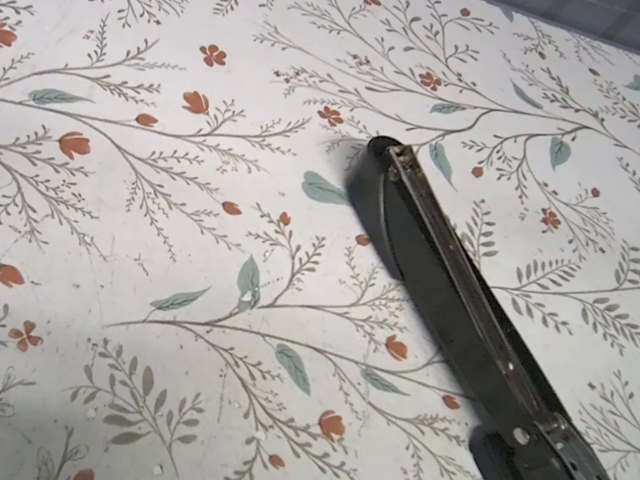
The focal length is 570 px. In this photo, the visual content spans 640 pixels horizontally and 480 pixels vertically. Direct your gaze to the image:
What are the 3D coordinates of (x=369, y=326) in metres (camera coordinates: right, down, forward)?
(0.020, 0.038, 0.278)

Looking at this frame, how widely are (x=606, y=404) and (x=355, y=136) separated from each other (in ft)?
0.578

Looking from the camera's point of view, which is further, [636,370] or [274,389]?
[636,370]

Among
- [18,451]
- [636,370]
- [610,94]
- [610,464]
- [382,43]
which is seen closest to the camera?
[18,451]

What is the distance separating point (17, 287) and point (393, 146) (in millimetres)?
194

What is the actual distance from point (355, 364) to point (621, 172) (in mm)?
262

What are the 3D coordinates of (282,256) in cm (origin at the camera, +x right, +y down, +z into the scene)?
(-2.0, 0.8, 27.6)

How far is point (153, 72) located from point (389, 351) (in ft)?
0.590

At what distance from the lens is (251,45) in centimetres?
35.1

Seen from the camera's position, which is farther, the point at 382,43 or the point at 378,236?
the point at 382,43

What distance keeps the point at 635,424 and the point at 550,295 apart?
0.068 meters

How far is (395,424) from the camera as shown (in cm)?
25.5

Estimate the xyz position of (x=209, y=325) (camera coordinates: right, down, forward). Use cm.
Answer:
(-4.7, 3.4, 23.7)

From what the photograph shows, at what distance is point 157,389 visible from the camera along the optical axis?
211 millimetres

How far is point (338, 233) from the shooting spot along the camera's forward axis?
0.987 ft

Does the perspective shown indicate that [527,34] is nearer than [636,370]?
No

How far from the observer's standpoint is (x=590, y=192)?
0.416m

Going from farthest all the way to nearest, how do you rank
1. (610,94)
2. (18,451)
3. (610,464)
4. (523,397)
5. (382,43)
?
1. (610,94)
2. (382,43)
3. (610,464)
4. (523,397)
5. (18,451)

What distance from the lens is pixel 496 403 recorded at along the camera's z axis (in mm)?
262

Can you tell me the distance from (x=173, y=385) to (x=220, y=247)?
7.0 centimetres

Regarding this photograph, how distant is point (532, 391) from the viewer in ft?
0.855

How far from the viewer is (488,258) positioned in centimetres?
34.1

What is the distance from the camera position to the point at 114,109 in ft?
0.907
